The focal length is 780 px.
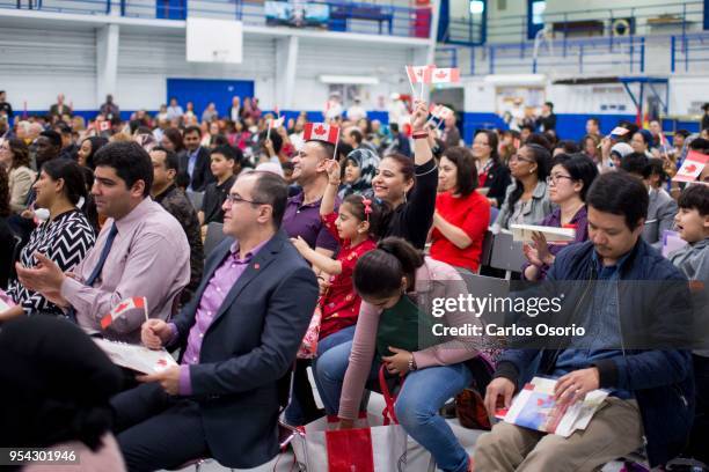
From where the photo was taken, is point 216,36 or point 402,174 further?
point 216,36

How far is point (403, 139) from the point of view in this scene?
41.7 feet

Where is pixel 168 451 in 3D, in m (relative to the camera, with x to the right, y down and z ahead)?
(-0.61, 0.71, 2.53)

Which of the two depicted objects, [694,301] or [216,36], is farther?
[216,36]

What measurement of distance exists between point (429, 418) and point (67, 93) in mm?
15921

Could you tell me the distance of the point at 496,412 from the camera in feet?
8.61

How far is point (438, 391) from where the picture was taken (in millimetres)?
3086

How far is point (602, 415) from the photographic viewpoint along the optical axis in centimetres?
252

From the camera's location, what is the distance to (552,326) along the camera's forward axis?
2.78 metres

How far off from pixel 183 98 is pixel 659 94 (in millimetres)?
11344

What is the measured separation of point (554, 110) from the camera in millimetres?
20266

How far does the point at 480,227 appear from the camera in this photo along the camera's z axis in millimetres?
4484

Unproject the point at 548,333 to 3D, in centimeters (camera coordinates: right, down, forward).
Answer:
(69, 35, 277)

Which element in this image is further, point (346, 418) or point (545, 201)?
point (545, 201)

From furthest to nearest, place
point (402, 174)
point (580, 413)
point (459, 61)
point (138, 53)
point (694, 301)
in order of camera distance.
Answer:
point (459, 61) > point (138, 53) > point (402, 174) > point (694, 301) > point (580, 413)

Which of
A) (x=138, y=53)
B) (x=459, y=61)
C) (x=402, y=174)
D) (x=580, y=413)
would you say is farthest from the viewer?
(x=459, y=61)

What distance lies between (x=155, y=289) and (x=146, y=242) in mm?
191

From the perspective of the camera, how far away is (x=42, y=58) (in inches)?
644

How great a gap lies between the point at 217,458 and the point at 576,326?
132cm

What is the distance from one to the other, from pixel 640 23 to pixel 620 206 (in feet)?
64.6

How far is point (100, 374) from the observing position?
160cm

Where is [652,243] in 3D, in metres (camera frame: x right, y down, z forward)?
(2.05, 0.05, 5.33)

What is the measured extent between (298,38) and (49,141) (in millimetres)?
14198
